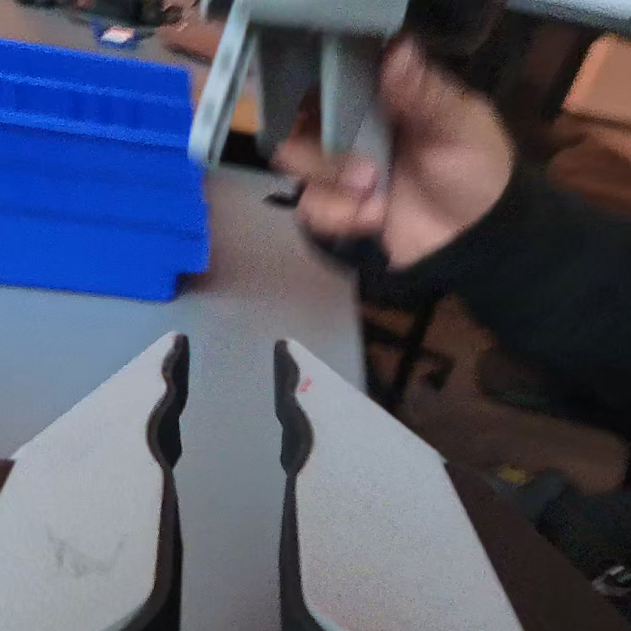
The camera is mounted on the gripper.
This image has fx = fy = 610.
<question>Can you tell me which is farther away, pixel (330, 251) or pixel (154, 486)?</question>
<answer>Pixel (330, 251).</answer>
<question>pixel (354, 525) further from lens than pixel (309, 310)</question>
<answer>No.</answer>
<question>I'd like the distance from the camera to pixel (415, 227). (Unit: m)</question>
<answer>About 0.320 metres.</answer>
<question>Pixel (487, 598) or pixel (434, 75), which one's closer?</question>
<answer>Pixel (487, 598).</answer>
